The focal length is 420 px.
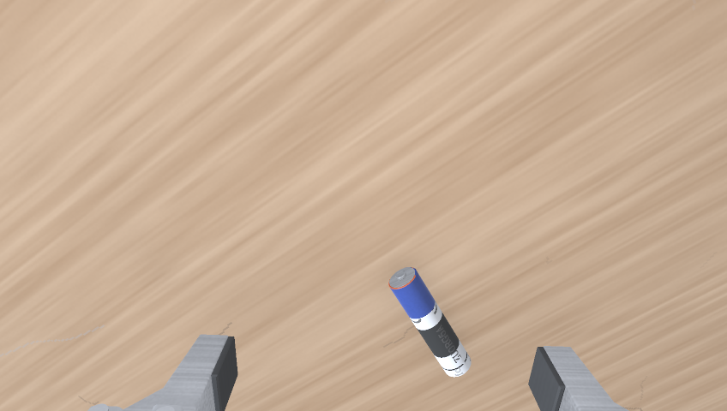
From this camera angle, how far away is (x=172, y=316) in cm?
14.9

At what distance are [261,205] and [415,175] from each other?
0.162ft

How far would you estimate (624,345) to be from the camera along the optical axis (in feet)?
0.528

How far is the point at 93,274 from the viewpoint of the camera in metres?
0.141

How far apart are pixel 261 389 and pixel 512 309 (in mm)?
99

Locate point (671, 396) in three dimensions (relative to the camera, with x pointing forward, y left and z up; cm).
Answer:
(17.2, -12.5, -7.7)

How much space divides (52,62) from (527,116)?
0.134 metres

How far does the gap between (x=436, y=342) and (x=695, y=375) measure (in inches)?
4.38

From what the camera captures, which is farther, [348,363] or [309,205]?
[348,363]

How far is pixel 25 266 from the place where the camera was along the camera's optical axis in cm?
13.9

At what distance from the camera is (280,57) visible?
0.117 metres

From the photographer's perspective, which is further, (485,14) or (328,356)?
(328,356)

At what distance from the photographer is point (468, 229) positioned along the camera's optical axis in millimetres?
139

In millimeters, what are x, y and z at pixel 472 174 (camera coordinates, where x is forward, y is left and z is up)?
(132, -34, 10)

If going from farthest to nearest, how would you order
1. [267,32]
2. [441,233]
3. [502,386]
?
1. [502,386]
2. [441,233]
3. [267,32]

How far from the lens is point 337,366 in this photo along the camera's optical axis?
0.160 meters

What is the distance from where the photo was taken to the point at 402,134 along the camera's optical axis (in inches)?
4.98
